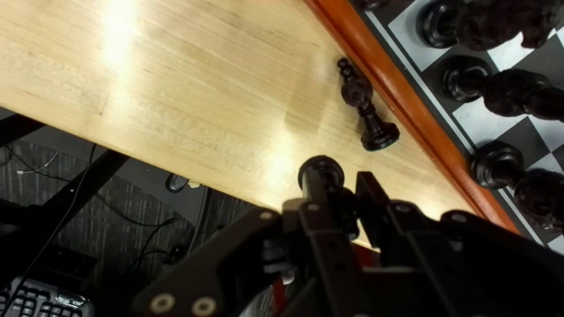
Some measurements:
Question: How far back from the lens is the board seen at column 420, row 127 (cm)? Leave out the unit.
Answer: 23.6

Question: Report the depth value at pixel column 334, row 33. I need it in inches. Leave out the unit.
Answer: 8.3

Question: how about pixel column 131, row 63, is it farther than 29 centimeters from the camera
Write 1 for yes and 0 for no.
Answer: 0

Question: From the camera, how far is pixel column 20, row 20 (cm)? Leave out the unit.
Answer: 21.5

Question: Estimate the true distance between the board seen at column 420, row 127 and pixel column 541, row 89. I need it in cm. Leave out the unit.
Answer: 8.7

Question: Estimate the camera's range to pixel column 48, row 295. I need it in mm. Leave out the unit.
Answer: 637

